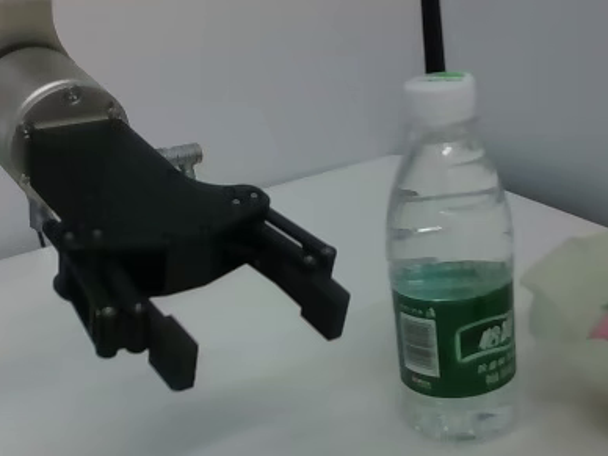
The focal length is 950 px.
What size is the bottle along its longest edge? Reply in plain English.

My estimate is 17.7 centimeters.

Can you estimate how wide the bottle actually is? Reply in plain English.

5.7 centimeters or so.

